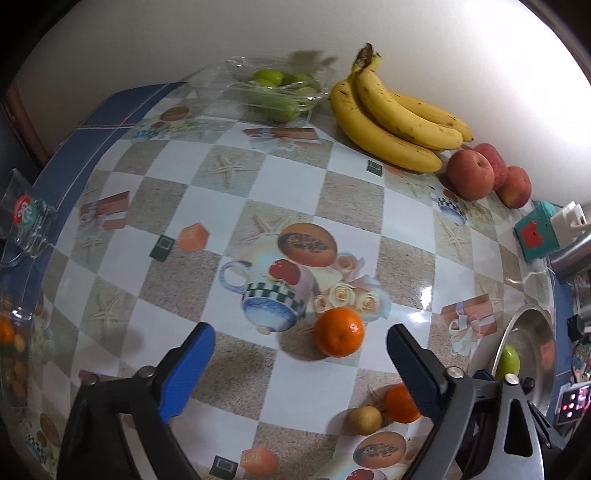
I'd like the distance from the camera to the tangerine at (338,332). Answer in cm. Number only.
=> 14.8
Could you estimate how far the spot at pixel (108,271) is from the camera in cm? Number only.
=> 16.9
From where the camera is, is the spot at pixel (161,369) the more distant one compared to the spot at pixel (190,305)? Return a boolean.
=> False
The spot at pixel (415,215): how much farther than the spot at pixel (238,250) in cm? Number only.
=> 3.3
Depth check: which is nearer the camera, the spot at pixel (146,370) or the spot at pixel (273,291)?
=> spot at pixel (146,370)
